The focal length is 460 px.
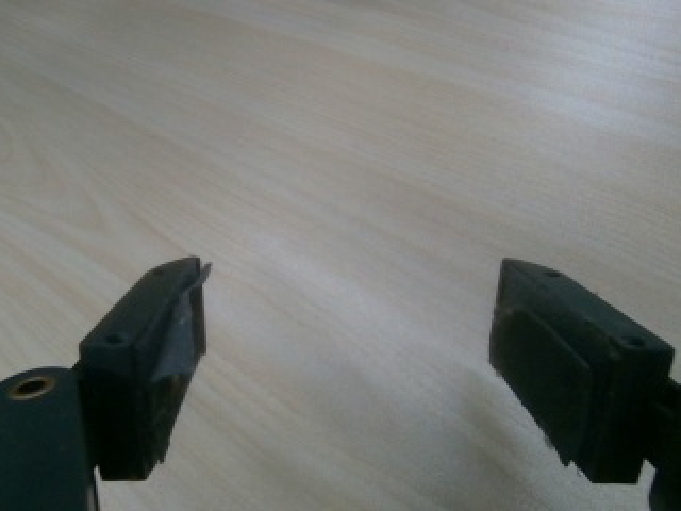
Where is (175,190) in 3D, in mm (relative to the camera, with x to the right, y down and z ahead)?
(-66, -26, 179)

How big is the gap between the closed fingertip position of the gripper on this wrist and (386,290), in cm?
3.6

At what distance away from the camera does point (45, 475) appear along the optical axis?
4.9 cm

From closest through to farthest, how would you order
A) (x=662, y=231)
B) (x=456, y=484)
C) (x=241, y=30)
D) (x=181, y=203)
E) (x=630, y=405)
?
1. (x=630, y=405)
2. (x=456, y=484)
3. (x=662, y=231)
4. (x=181, y=203)
5. (x=241, y=30)

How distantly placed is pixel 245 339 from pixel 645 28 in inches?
7.88

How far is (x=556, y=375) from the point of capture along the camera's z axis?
77mm

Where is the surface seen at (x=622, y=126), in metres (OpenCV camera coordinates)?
(0.099, -0.045, 0.169)

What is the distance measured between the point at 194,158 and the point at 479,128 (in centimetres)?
11.3

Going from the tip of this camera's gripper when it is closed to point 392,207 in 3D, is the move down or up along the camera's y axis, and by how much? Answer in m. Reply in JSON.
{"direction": "up", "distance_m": 0.023}

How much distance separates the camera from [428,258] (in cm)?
15.0

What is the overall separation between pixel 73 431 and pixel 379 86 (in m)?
0.178

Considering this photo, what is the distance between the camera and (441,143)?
0.176m

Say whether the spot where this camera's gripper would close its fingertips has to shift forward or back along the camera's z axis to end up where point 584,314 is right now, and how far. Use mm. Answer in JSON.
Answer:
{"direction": "back", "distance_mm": 40}

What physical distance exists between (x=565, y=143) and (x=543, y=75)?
3.8 centimetres

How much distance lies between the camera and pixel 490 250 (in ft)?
0.489

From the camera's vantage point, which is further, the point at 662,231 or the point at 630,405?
the point at 662,231

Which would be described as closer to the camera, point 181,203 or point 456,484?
point 456,484

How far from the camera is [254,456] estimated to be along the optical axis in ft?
0.404

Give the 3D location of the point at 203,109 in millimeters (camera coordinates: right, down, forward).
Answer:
(-62, -66, 204)

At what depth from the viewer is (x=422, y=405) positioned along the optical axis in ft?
0.413

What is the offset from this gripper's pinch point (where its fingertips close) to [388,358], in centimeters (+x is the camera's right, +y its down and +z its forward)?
(1.3, 2.3, 2.1)

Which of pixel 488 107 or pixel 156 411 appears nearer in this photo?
pixel 156 411

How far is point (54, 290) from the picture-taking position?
0.524 feet

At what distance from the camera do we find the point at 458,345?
13.4 centimetres

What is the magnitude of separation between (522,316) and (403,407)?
53 millimetres

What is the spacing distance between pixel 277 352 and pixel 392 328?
0.115 ft

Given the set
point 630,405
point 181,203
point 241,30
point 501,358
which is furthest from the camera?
point 241,30
